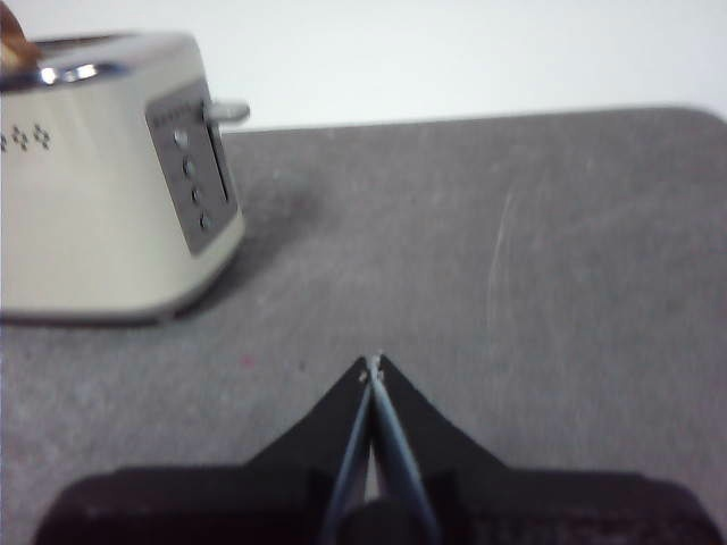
lateral correction for the lever @ (228, 112) = left
required vertical end effector shift to the lever @ (228, 112), wrist frame (centimetres) = up: 5
depth at the lever @ (228, 112) (centimetres) = 36
